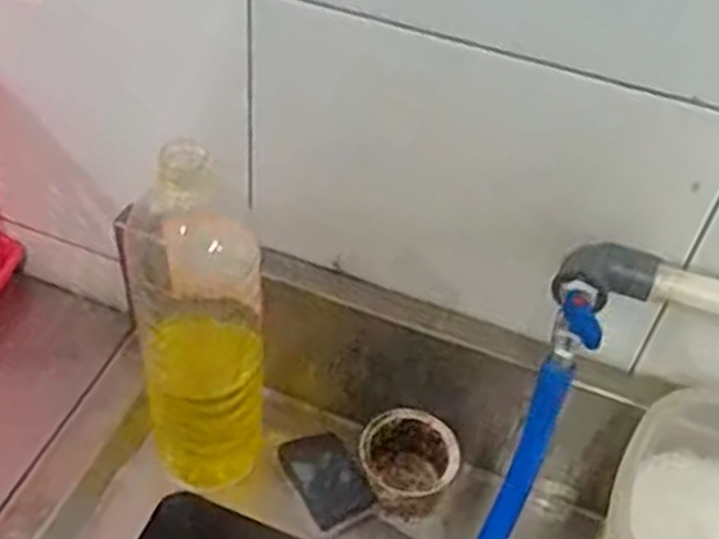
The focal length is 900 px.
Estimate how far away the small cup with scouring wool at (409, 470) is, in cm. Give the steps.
Endpoints: (407, 407), (407, 520)
True size ≈ 9.0 cm
Size in the image = 520 - 407 = 113 px
Distance = focal length × true size / size in the image = 900 × 9.0 / 113 = 71.7 cm
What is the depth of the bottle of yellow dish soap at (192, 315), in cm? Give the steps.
Endpoints: (179, 140), (219, 488)
True size ≈ 24.2 cm
Size in the image = √((219 - 179)² + (488 - 140)²) = 350 px
Distance = focal length × true size / size in the image = 900 × 24.2 / 350 = 62.2 cm
